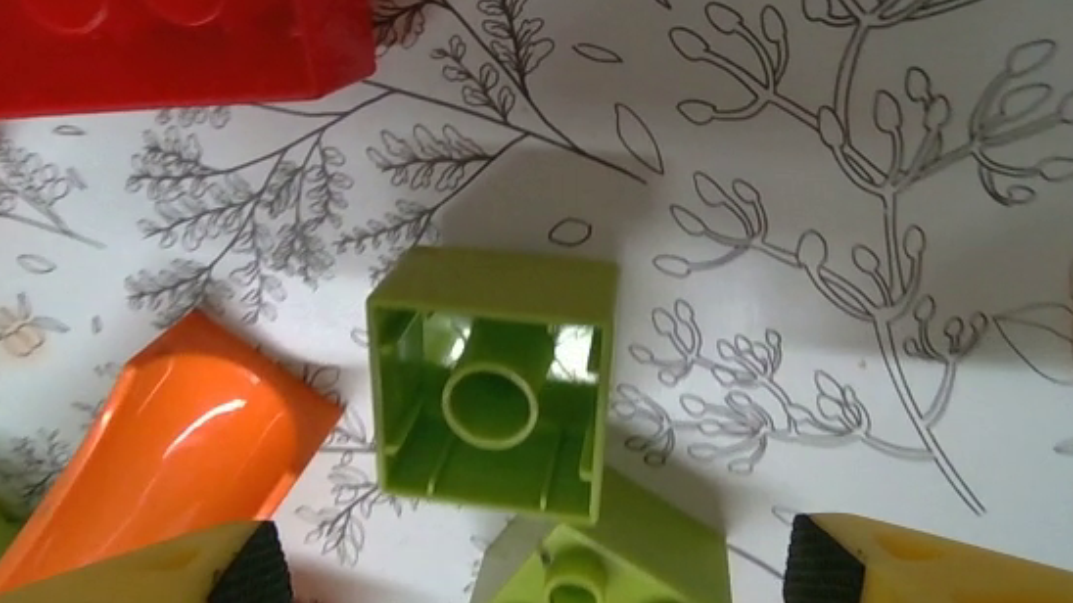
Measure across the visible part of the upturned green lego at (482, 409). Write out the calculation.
True size ≈ 3.6 cm
Opposite edges: (475, 505), (496, 251)
Size in pixels = √((496 − 475)² + (505 − 251)²) = 255 px
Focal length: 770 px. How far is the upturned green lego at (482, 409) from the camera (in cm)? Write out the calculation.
Distance from the camera = focal length × true size ÷ size in pixels = 770 × 3.6 ÷ 255 = 10.9 cm
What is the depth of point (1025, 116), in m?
0.10
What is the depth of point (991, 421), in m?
0.12
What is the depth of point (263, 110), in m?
0.12
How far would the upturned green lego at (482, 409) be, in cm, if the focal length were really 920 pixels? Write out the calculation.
Distance from the camera = focal length × true size ÷ size in pixels = 920 × 3.6 ÷ 255 = 13.0 cm
